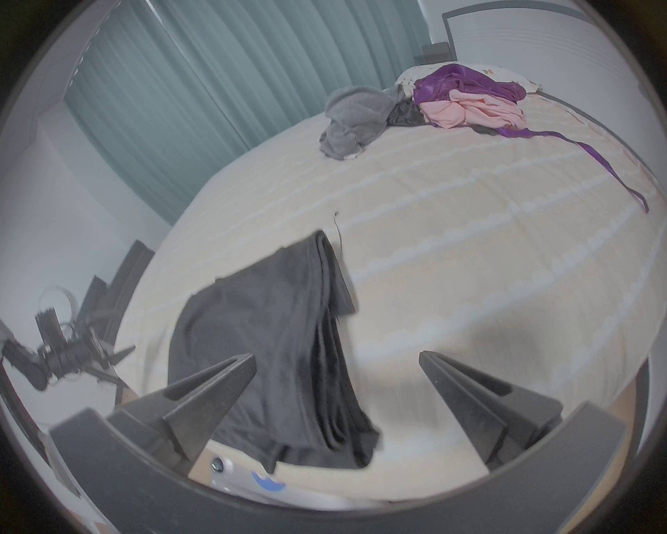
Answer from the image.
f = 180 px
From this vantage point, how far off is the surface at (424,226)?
18.1 centimeters.
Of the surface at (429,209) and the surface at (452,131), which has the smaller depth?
The surface at (429,209).
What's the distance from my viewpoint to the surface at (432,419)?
8.9 centimeters.
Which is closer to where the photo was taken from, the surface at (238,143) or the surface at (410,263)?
The surface at (410,263).
